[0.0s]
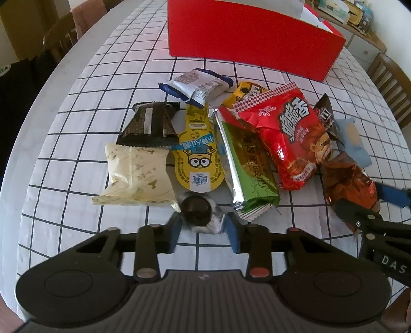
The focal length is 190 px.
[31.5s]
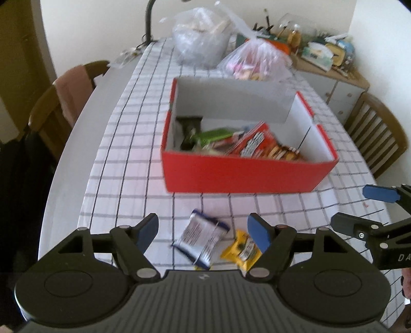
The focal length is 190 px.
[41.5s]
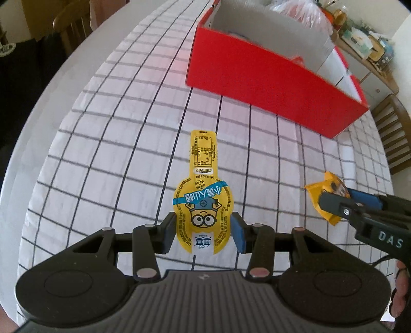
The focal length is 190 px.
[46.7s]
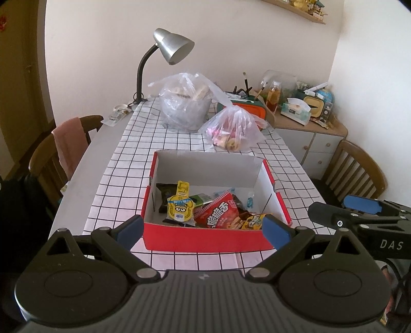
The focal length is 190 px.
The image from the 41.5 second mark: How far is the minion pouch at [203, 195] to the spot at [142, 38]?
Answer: Roughly 34.2 cm
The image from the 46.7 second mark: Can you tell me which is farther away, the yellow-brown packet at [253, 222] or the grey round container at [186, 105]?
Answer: The grey round container
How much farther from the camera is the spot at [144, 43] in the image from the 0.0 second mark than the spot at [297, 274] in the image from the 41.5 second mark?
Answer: 23.6 cm
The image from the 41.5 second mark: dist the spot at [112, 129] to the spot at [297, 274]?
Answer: Roughly 24.0 cm
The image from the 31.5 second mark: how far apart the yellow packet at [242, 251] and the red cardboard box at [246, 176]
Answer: Roughly 10.7 cm
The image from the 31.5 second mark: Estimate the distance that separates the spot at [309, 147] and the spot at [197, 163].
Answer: Roughly 23.8 cm
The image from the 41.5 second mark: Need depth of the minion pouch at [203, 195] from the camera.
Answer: Roughly 15.3 cm
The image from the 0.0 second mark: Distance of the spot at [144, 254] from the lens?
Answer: Roughly 7.1 cm
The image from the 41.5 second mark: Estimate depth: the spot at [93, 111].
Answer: Roughly 22.5 cm
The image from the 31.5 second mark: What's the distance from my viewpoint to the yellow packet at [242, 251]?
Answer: Roughly 24.6 cm
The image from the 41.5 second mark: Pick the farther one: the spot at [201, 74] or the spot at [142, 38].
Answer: The spot at [142, 38]
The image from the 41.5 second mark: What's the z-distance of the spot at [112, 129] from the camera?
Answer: Roughly 22.1 cm
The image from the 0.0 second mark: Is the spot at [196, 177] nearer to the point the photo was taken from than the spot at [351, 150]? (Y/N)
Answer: Y
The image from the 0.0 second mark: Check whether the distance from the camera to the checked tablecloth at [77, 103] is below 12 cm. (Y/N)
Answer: N
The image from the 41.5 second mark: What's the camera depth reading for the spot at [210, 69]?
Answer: Roughly 22.9 cm
